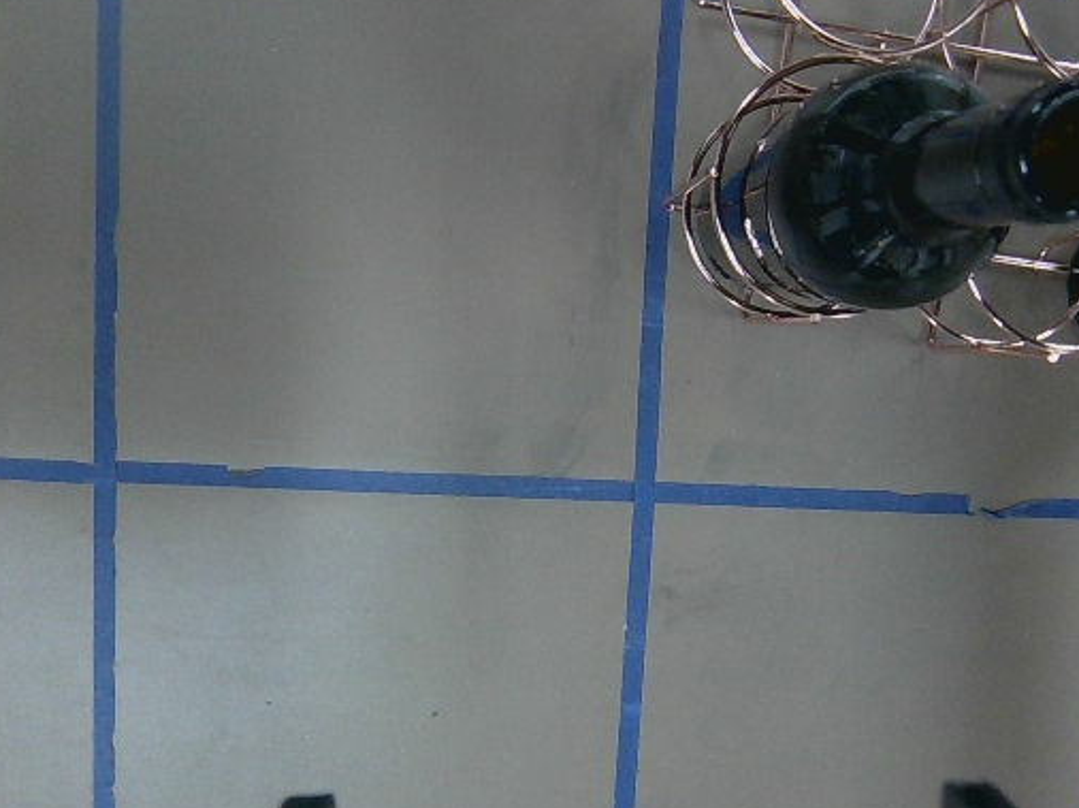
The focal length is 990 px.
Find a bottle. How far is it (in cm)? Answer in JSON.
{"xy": [883, 190], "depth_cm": 26.5}
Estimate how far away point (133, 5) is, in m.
0.42
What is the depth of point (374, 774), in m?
0.46
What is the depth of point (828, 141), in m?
0.28
